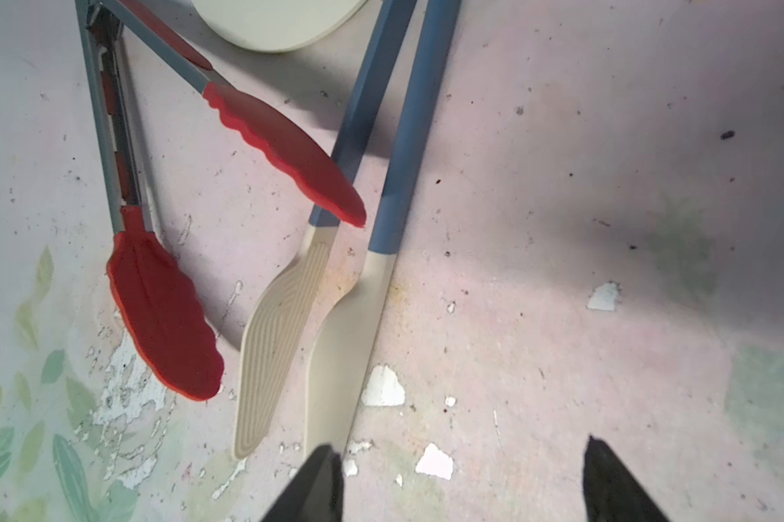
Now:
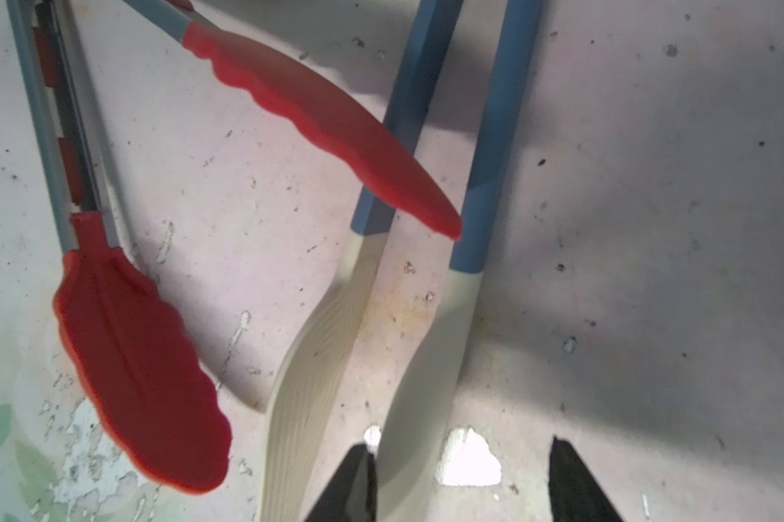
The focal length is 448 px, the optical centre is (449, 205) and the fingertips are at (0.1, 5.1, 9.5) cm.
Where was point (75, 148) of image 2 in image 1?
[125, 159]
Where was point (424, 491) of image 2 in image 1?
[353, 410]
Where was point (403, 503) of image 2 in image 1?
[339, 418]
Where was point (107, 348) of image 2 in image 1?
[142, 305]
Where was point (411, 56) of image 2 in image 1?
[351, 108]
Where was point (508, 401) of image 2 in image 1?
[411, 346]
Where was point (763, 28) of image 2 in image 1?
[574, 100]
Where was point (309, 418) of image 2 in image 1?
[275, 352]
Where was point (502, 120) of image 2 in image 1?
[409, 152]
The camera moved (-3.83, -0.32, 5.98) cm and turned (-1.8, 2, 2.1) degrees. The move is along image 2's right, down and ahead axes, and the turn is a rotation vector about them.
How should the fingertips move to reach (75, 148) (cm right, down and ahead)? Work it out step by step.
Match in image 1: (125, 159)
Lens distortion: small
Without the rotation = (125, 159) rotated by (1.8, -2, -2.1) degrees = (98, 156)
Shift in x = 98 - 75 = 23 px
Pixels from centre = 98 - 449 = -351 px
Depth = (focal length * move right - pixels from centre * move ahead) / shift = (448 * (-3.83) - (-351) * 5.98) / 23 = (-1715.84 - (-2098.98)) / 23 = 383.14 / 23 = 16.7 cm
Right of the camera = (x - centre x) * depth / focal length = (75 - 449) * 16.7 / 448 = -13.9 cm
Down from the camera = (y - centre y) * depth / focal length = (148 - 205) * 16.7 / 448 = -2.1 cm
Offset = (right, down, depth) - fingertips = (-13.9, -2.1, 16.7) - (0.1, 5.1, 9.5) = (-14.0, -7.2, 7.2) cm
Between the fingers? no
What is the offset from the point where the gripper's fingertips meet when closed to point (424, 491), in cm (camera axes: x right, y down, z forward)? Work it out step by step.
Match in image 1: (353, 410)
Lens distortion: small
Without the rotation = (353, 410) rotated by (1.8, -2, -2.1) degrees = (345, 398)
Shift in y = 398 - 491 = -93 px
Pixels from centre = 398 - 205 = 193 px
Depth = (focal length * move down - pixels from centre * move ahead) / shift = (448 * (-0.32) - 193 * 5.98) / (-93) = (-143.36 - 1154.14) / (-93) = -1297.5 / (-93) = 14.0 cm
Right of the camera ~ -0.8 cm
Down from the camera ~ 8.4 cm
Offset = (right, down, depth) - fingertips = (-0.8, 8.4, 14.0) - (0.1, 5.1, 9.5) = (-0.9, 3.3, 4.5) cm
Between the fingers? no
